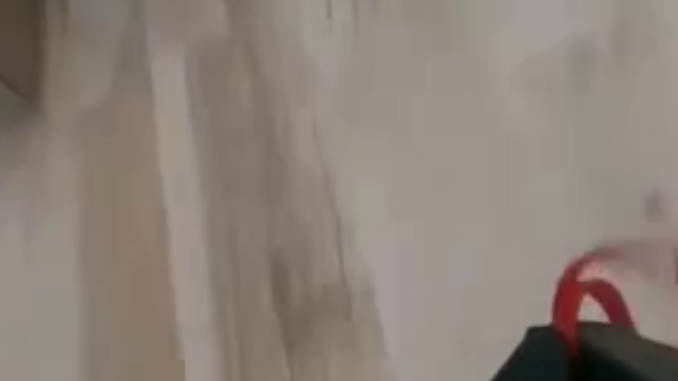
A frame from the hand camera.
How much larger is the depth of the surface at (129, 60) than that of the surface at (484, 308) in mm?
125 millimetres more distance.
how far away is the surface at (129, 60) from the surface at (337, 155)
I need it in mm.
The distance is about 139 millimetres.
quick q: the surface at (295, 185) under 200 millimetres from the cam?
No
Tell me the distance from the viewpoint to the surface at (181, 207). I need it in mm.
Roughly 390 millimetres.
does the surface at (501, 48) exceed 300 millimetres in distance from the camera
Yes
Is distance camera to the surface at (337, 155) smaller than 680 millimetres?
Yes
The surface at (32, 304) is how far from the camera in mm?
Looks like 384 millimetres.
